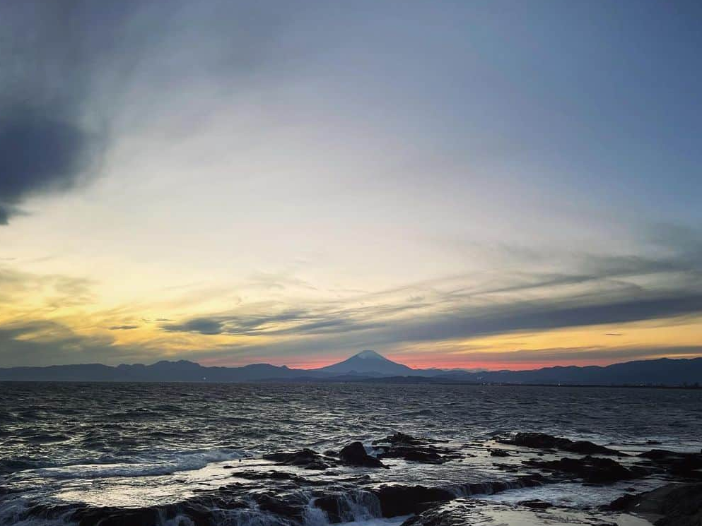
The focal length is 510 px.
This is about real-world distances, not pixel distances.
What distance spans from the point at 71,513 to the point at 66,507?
31.8 inches

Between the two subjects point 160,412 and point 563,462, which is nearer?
point 563,462

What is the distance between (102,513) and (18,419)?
49799 mm

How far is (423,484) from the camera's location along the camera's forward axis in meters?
27.0

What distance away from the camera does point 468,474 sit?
3008 cm

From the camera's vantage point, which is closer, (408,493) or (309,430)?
(408,493)

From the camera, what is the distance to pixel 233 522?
2118cm

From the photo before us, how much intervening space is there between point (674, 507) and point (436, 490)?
10547 mm

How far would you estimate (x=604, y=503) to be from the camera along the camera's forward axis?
2278 centimetres

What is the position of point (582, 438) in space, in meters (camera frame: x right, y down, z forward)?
(23.69, 18.05, 51.45)

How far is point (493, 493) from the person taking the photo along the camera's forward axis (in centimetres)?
2637

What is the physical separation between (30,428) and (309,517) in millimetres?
42219

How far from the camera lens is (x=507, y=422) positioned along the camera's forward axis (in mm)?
71505

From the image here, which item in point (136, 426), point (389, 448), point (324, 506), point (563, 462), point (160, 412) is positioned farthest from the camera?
point (160, 412)

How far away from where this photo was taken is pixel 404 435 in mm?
48507

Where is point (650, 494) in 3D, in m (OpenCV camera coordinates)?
(13.47, 10.45, 22.56)

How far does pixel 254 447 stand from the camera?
42874 millimetres

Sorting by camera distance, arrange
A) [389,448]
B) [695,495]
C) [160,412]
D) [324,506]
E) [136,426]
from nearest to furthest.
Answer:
[695,495]
[324,506]
[389,448]
[136,426]
[160,412]

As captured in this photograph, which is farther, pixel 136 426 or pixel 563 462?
pixel 136 426

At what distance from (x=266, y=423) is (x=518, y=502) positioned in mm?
45808

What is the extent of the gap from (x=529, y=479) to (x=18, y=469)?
30.9m

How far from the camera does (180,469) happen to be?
3260 cm

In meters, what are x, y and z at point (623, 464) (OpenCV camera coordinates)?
(18.26, 13.61, 33.73)
